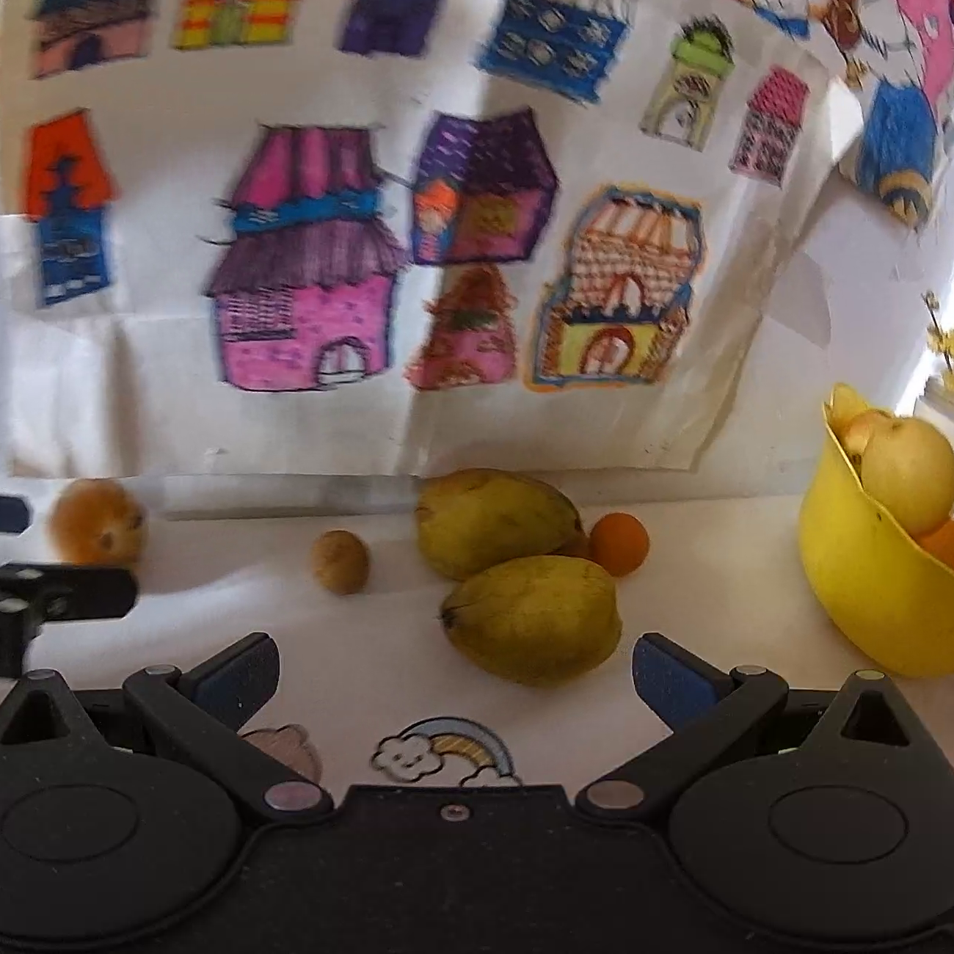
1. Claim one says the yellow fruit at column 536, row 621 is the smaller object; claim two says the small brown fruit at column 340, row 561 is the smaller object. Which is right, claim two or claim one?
claim two
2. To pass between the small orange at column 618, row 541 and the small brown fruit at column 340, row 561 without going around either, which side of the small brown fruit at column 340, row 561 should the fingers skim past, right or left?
right
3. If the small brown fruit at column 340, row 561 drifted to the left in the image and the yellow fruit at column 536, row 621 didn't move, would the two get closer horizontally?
no
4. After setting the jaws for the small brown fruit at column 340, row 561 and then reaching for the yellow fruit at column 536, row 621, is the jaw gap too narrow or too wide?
too narrow
